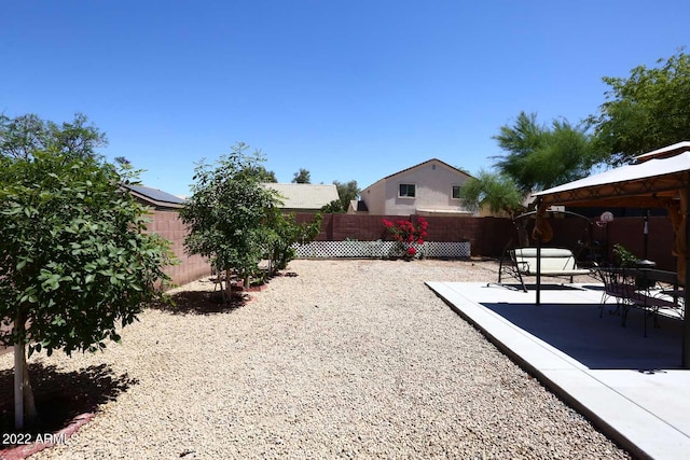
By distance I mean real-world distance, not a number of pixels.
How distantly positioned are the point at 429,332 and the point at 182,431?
353 centimetres

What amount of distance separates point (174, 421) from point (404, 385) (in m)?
2.04

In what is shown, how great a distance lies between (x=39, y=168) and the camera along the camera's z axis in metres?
2.79

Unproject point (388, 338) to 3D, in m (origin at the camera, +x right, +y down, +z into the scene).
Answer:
(0.59, 1.48, 4.99)

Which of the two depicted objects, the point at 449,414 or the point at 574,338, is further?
the point at 574,338

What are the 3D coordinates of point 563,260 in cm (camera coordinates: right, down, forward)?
(502, 69, 844)

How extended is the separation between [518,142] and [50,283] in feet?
60.6

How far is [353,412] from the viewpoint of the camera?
9.97ft

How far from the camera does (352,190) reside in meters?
54.8

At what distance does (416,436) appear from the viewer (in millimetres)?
2703

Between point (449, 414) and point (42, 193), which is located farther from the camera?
point (449, 414)

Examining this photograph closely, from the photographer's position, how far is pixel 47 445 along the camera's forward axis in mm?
2514

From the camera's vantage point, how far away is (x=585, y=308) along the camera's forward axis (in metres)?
6.39

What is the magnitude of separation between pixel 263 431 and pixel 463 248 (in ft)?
49.4

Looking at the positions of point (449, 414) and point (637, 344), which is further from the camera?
point (637, 344)

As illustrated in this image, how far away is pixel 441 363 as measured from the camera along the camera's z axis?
4125mm

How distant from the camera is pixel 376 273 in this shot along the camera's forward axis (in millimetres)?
11414

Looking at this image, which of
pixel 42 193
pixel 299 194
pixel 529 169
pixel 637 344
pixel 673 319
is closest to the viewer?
pixel 42 193

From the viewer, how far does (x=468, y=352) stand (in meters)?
4.47

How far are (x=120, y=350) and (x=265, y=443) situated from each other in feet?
9.02

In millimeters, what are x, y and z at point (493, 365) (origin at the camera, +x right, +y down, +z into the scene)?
(1640, 1503, 4062)

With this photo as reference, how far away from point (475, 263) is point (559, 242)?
416cm

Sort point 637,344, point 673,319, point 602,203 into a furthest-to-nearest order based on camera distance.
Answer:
point 602,203
point 673,319
point 637,344
